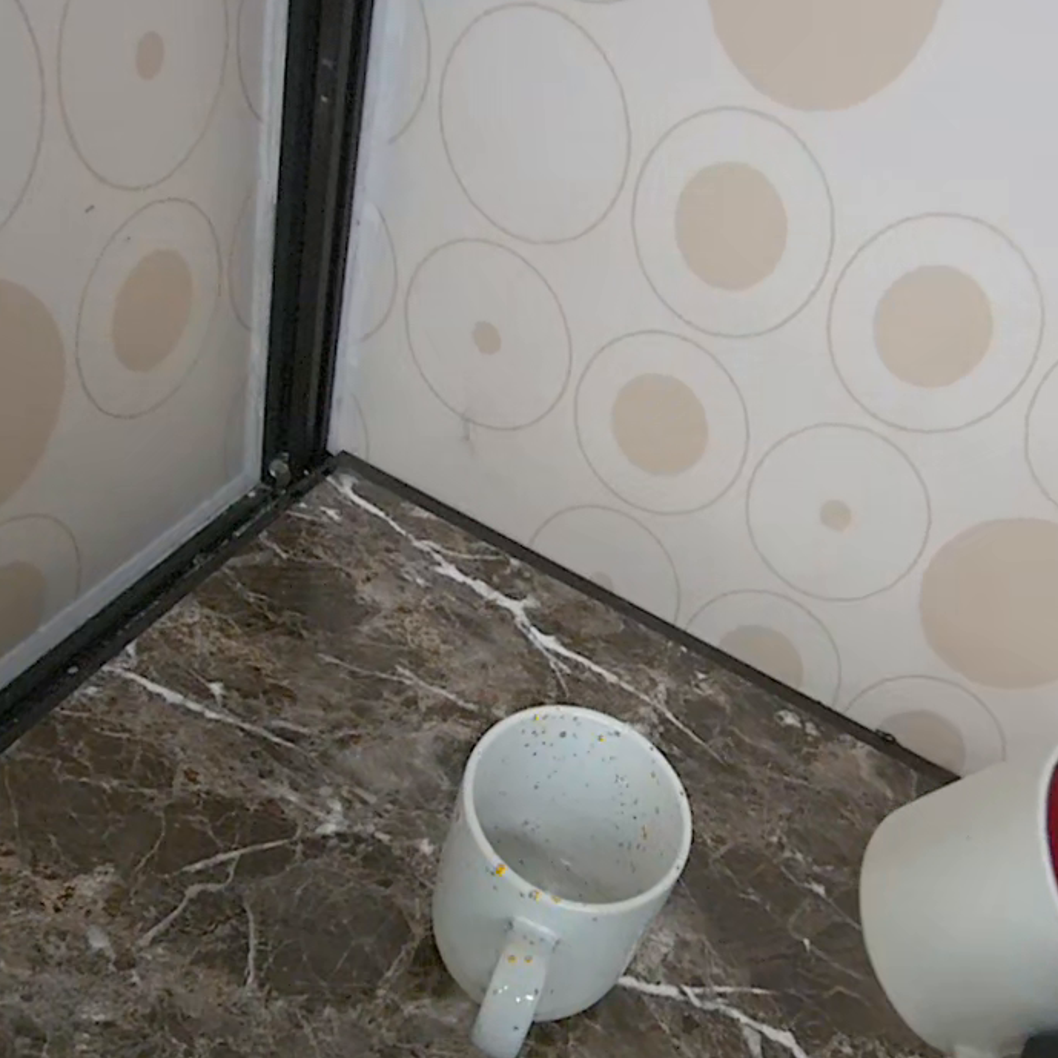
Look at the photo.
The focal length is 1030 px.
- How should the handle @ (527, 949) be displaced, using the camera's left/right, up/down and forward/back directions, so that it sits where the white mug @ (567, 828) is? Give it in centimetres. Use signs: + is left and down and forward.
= (-0.4, -2.1, 11.3)
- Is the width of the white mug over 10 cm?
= no
